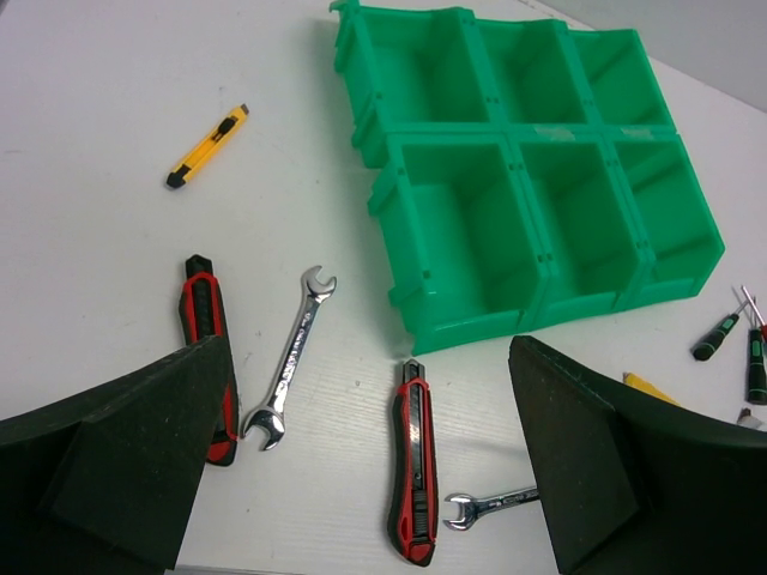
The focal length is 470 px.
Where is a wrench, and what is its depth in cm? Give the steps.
Location: (270, 416)
Edges: (263, 429), (321, 283)
Apparent span = sqrt((321 - 263)**2 + (429 - 283)**2) = 157 px
Physical span ~ 12.7 cm
Distance from the camera = focal length * physical span / apparent span = 470 * 12.7 / 157 = 38.0 cm
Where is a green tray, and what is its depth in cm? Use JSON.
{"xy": [475, 101], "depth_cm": 43.8}
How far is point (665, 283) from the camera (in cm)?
49.3
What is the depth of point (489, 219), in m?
0.446
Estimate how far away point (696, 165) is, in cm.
64.0
